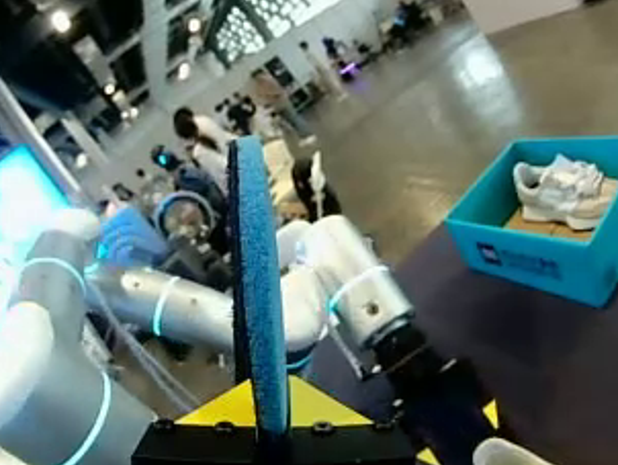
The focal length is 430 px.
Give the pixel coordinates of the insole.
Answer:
(256, 283)

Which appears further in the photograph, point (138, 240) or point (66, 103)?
point (66, 103)

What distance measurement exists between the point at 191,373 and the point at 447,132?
3.116 m

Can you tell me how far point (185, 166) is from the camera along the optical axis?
3.450 m

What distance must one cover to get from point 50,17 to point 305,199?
577.3 centimetres

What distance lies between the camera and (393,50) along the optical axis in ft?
23.882

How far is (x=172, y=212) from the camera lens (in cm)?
325.6

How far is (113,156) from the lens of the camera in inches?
271.13

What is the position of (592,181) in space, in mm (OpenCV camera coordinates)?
(557, -95, 708)

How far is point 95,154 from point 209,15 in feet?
11.010

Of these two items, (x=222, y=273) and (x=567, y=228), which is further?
(x=222, y=273)

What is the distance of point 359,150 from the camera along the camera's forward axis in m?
5.130

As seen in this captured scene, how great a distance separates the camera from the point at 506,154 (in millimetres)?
920

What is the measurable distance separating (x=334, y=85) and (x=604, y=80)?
5.139 meters

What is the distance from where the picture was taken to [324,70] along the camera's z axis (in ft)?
23.677

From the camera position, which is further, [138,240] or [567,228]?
[138,240]

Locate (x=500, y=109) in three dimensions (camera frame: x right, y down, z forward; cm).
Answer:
(175.2, -109.4, 353.6)

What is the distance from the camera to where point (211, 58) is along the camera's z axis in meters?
7.260
